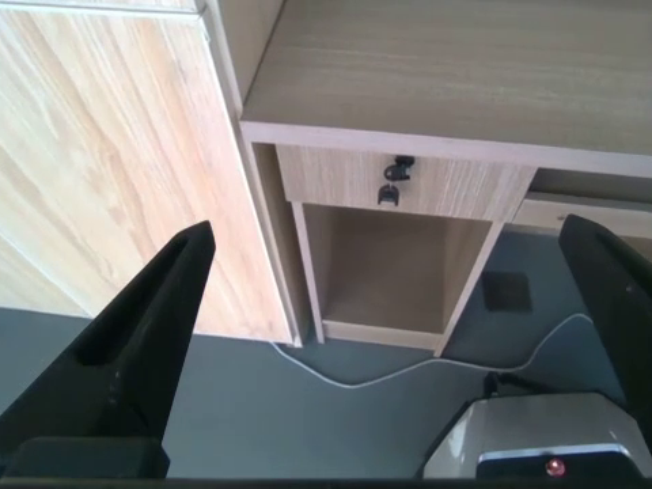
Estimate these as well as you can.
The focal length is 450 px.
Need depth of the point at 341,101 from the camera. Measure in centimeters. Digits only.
48.7
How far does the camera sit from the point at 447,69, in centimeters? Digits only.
51.3
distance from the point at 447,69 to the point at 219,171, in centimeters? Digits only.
29.4
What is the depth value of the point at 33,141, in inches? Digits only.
21.8
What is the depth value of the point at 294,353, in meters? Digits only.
1.076
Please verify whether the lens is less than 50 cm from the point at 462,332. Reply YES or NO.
NO.
